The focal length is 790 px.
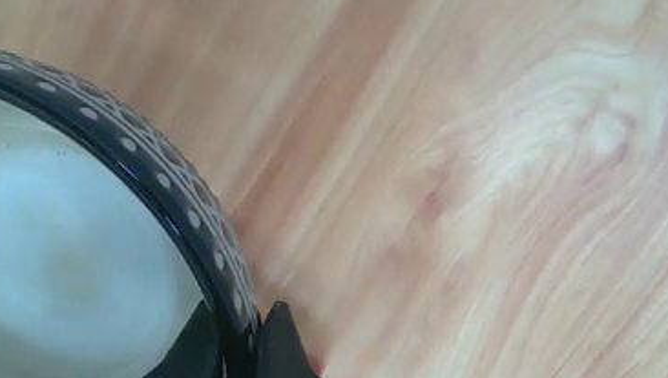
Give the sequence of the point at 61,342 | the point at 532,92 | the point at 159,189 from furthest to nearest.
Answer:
the point at 532,92, the point at 61,342, the point at 159,189

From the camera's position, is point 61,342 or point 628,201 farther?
point 628,201

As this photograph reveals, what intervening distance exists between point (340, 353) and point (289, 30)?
0.12 m

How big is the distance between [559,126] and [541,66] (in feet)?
0.07

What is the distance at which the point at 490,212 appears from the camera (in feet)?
0.90

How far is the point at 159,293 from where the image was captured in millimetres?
167

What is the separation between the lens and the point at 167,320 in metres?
0.17

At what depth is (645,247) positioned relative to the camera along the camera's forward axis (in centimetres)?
27.0

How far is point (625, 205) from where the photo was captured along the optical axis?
26.9cm

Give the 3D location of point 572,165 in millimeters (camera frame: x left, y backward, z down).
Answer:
(-79, -269, -8)

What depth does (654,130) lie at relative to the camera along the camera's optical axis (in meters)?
0.27

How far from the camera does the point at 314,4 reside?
270mm

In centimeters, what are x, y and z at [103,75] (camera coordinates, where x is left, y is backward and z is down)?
(8.4, -28.1, -4.1)

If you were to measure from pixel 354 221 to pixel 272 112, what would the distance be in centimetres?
4.8

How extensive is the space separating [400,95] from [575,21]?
6.1cm

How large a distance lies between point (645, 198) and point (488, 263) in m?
0.06

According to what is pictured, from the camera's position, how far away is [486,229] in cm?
27.5

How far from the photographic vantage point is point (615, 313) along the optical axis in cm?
27.4

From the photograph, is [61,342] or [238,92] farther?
[238,92]

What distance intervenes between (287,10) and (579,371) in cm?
16.1

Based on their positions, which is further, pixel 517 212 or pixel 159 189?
pixel 517 212

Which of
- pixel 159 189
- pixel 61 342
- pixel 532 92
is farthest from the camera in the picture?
pixel 532 92

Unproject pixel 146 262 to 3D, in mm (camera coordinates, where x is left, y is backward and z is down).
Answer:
(40, -166, 16)
